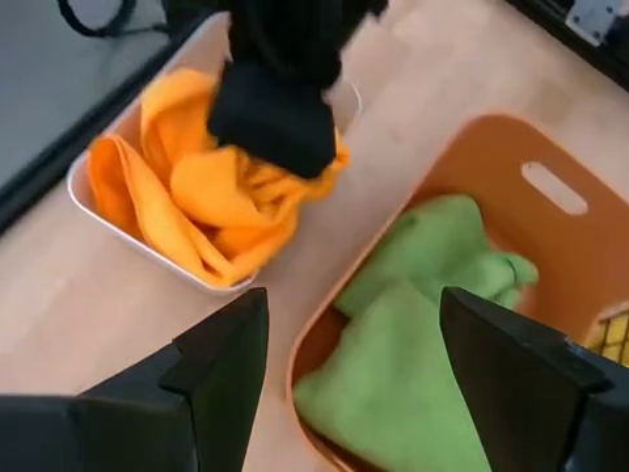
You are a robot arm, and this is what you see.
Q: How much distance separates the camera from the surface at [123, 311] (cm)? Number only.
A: 32.8
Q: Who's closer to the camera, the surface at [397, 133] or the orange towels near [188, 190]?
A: orange towels near [188, 190]
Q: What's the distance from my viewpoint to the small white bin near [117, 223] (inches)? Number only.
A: 11.1
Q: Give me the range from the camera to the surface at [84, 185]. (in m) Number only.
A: 0.274
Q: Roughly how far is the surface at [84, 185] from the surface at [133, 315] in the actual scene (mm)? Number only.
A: 109
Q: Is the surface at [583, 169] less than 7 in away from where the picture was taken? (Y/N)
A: N
